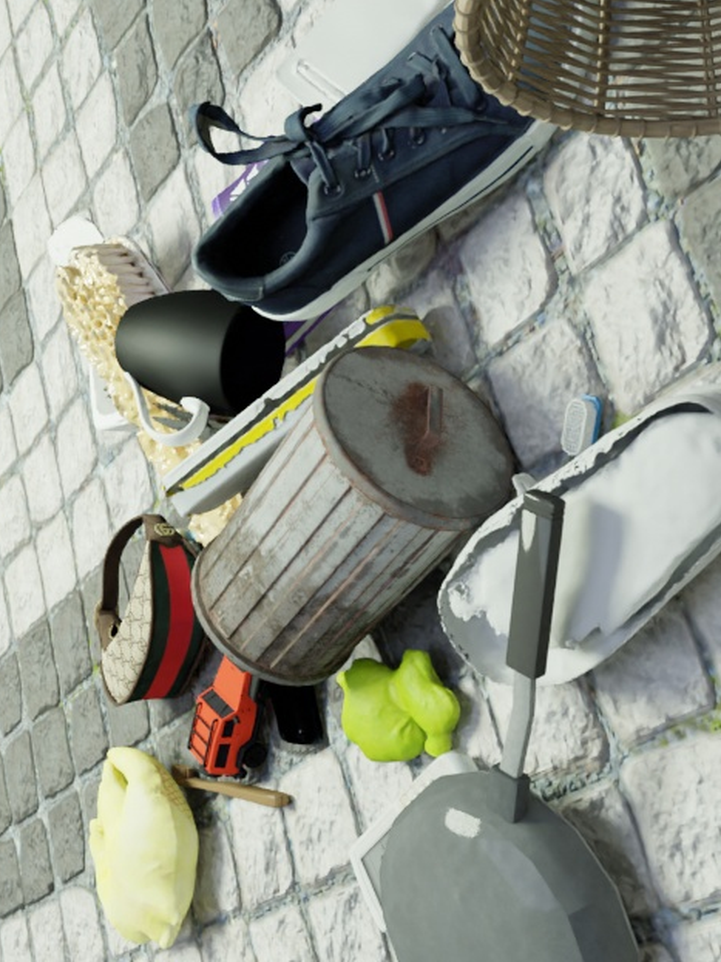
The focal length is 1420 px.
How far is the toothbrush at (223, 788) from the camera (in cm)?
109.5
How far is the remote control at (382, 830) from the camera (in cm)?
88.7
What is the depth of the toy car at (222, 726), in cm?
105.7
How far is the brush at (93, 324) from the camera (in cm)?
106.6
